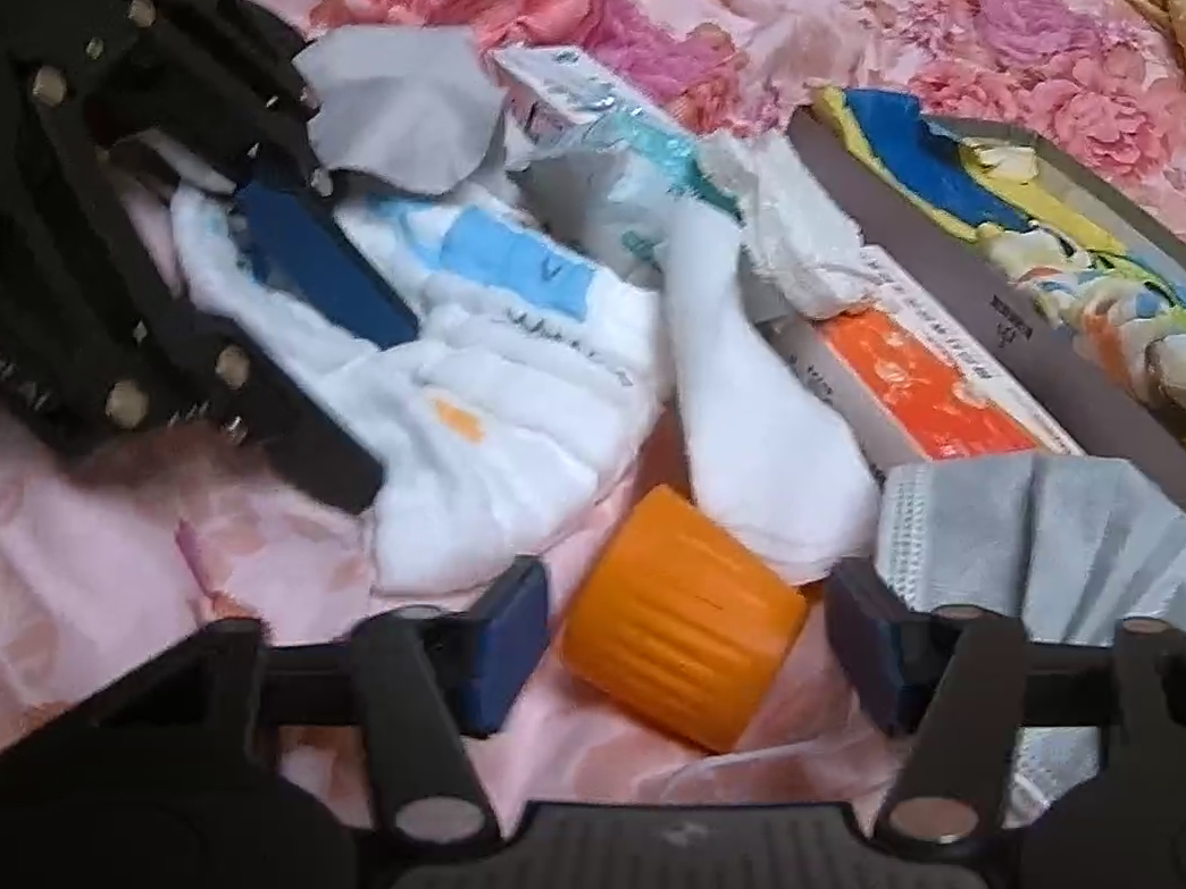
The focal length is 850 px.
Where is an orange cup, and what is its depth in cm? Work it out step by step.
Pixel: (681, 626)
Edge pixels: (597, 564), (771, 680)
Size in pixels = √((771 − 597)² + (680 − 564)²) = 209 px
Physical size ≈ 3.8 cm
Distance = focal length × physical size ÷ size in pixels = 850 × 3.8 ÷ 209 = 15.5 cm
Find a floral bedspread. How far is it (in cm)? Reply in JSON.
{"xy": [56, 589], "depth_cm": 10.7}
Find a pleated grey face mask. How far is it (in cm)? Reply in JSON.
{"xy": [1060, 544], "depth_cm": 17.1}
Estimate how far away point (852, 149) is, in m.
0.386
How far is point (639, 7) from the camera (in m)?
0.450
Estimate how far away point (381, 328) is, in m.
0.186
